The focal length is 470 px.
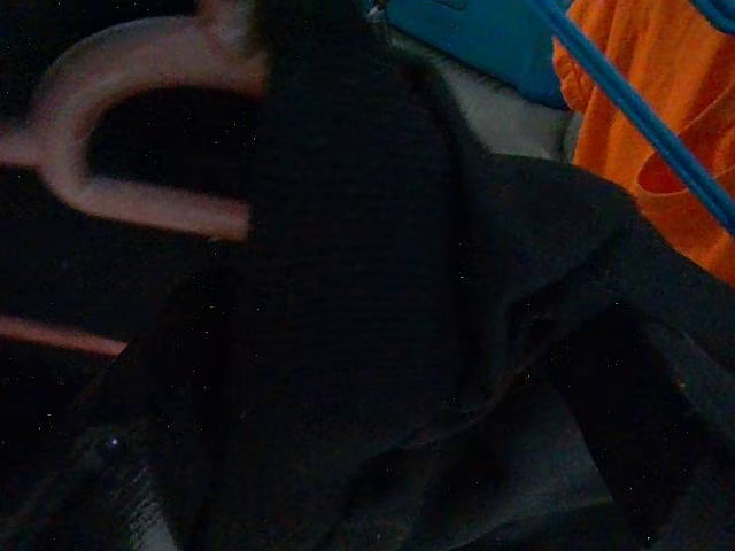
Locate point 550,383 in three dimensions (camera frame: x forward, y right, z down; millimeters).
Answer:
(92, 35, 21)

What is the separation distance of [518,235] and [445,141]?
17 millimetres

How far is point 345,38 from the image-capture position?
6.2 centimetres

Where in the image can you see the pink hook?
(105, 138)

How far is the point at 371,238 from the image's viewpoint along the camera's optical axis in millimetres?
60

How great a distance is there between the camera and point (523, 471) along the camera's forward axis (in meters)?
0.106

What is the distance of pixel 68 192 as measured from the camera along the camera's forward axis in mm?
87

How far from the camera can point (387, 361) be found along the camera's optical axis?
0.066m

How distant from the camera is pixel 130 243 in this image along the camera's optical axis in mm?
97

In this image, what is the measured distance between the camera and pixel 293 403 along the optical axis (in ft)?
0.237

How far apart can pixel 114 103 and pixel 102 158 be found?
0.034ft

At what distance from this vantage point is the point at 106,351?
0.393ft

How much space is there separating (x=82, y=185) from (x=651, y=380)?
0.328 ft

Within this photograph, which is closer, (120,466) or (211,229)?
(120,466)

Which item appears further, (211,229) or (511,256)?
(211,229)

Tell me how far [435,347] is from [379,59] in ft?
0.130

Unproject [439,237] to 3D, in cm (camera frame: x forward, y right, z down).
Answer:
(6.4, 0.9, -0.5)
